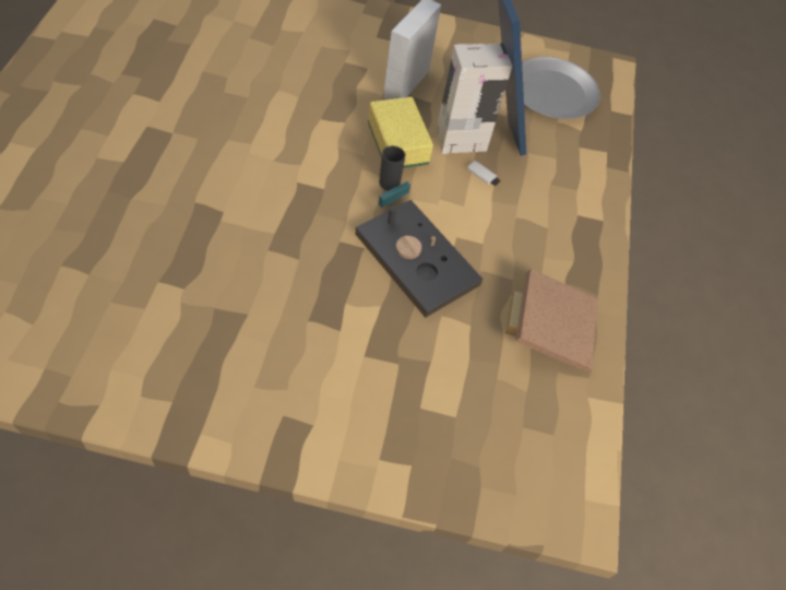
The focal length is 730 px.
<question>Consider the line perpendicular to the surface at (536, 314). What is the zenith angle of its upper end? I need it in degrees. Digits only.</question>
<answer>17</answer>
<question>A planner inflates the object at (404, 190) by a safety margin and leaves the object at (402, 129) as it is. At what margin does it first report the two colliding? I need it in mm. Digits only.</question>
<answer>39</answer>
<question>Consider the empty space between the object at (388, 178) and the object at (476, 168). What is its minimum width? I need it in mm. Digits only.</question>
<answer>106</answer>
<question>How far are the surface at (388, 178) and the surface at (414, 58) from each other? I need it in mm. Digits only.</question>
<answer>211</answer>
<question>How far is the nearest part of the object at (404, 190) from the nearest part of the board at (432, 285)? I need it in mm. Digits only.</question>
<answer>18</answer>
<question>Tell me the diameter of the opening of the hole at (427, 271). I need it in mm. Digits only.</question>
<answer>29</answer>
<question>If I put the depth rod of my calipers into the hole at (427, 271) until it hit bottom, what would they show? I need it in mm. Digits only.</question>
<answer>8</answer>
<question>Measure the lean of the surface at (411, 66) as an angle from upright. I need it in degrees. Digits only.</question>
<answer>0</answer>
